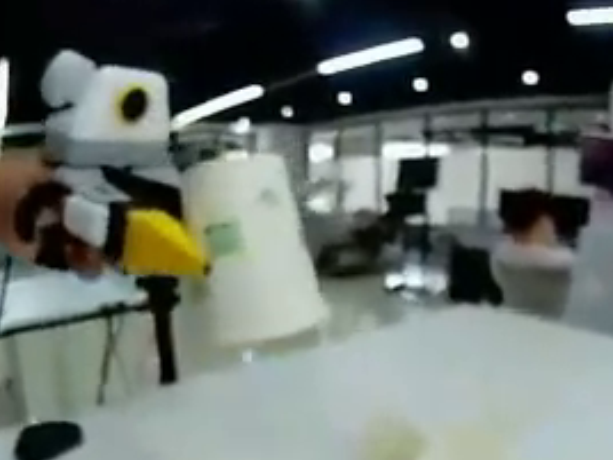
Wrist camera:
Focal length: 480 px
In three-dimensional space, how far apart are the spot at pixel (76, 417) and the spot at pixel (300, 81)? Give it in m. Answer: 5.64
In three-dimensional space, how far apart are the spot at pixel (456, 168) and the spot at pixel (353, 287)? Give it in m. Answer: 1.97
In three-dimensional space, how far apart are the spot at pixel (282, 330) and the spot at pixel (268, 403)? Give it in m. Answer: 0.50
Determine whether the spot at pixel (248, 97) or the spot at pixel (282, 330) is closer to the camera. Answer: spot at pixel (282, 330)
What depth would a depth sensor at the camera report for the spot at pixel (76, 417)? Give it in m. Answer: 0.60
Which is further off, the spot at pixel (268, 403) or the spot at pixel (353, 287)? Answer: spot at pixel (353, 287)
